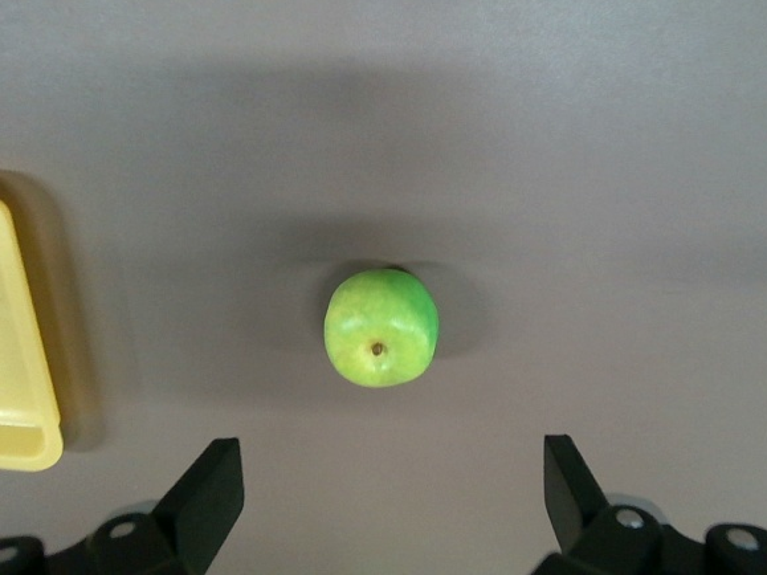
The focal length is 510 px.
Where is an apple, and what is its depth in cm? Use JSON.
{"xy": [380, 326], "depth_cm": 32.8}
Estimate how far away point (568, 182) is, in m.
0.35
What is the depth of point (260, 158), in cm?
36.1
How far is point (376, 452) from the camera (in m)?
0.45
